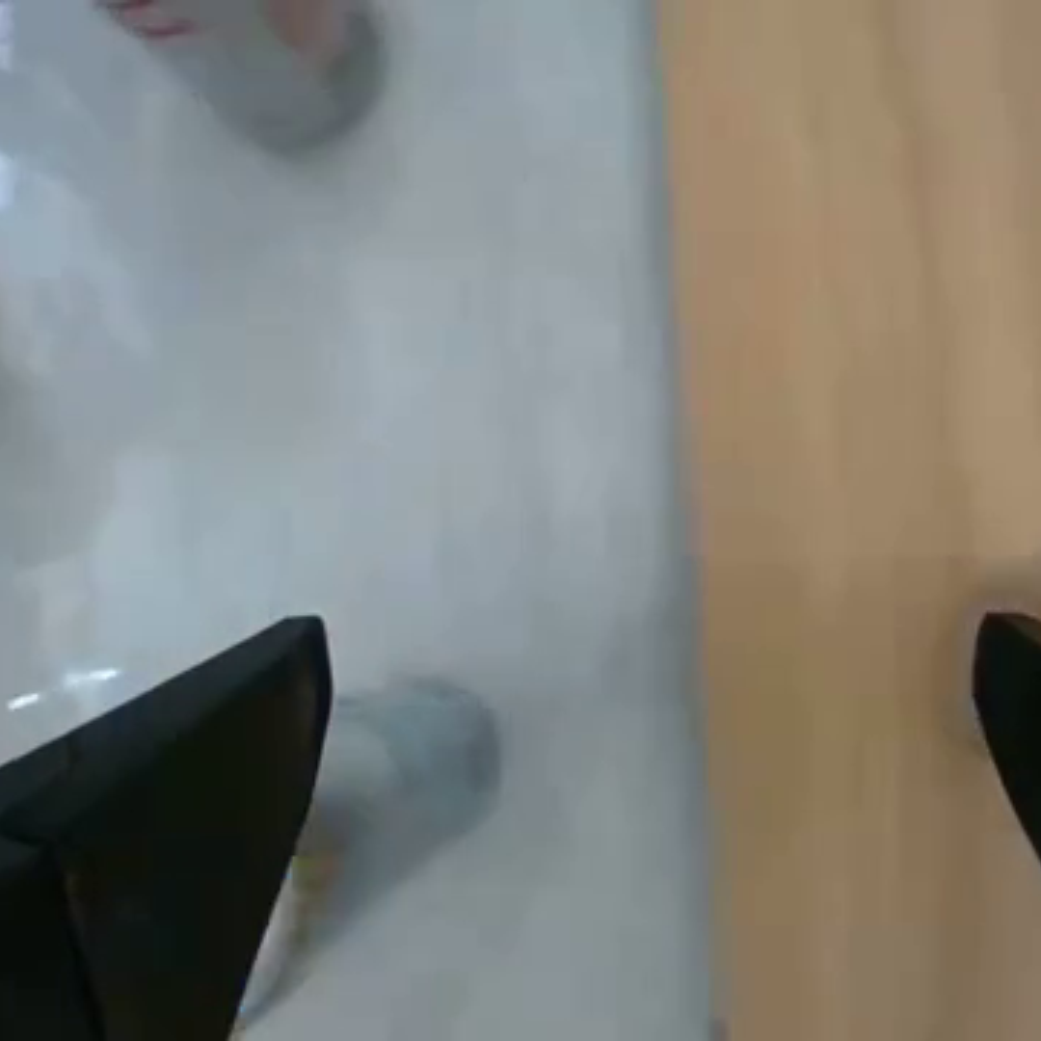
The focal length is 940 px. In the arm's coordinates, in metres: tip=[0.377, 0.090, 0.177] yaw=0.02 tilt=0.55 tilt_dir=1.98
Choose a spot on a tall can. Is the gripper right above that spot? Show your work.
Tall can: at (276, 59)
Where the gripper would land: (728, 667)
Gap right in the picture ≈ -0.125 m
Gap up in the picture ≈ 0.174 m
Picture right, in the arm's axes = (cos(yaw), sin(yaw)) = (cos(0.02), sin(0.02)) = (1.000, 0.020)
Picture up, in the arm's axes = (-sin(yaw), cos(yaw)) = (-0.020, 1.000)
Move = gap right · picture right + gap up · picture up = -0.125 · (1.000, 0.020) + 0.174 · (-0.020, 1.000) = (-0.128, 0.171) m
New position = tip + move = (0.377, 0.090) + (-0.128, 0.171) = (0.249, 0.261) m
Length of the move = √((-0.128)² + 0.171²) = 0.214 m
Lined up (within 0.02 m)? 0.214 ≥ 0.02, so no
